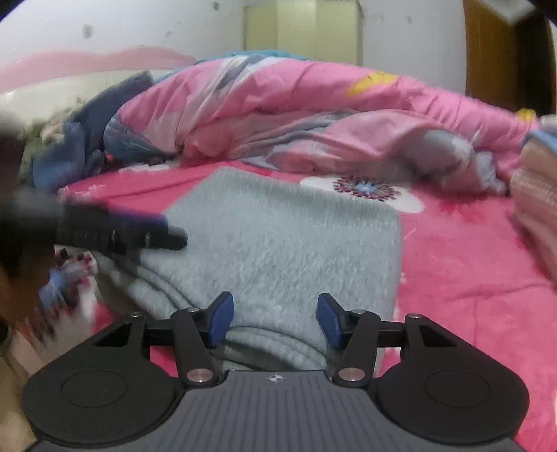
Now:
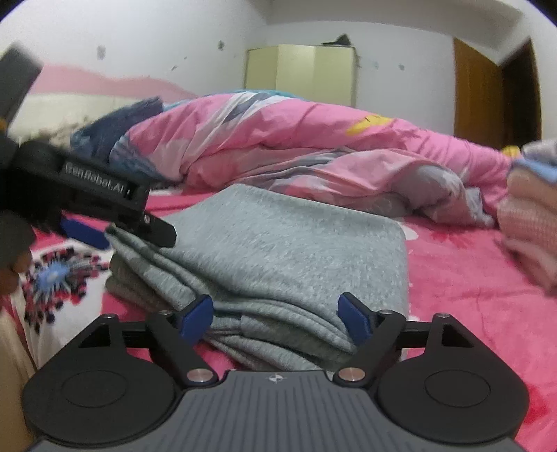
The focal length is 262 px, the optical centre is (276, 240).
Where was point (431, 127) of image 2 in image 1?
[441, 82]
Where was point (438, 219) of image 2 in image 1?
[447, 187]
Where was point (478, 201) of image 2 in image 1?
[491, 166]
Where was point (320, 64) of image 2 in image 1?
[322, 18]
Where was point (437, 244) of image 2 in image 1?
[443, 218]
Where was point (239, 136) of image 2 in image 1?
[232, 104]
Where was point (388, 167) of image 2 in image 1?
[393, 131]
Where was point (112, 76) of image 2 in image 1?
[103, 52]
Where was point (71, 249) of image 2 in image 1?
[64, 251]
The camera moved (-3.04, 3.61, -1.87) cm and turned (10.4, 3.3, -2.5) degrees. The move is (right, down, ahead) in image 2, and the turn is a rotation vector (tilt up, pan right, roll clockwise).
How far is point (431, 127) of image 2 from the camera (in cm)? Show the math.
In image 1: (441, 82)
Lens distortion: too large to triangulate
Estimated depth: about 204.7 cm
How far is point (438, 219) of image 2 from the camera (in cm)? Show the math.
In image 1: (447, 187)
Lens distortion: too large to triangulate
Estimated depth: about 50.8 cm
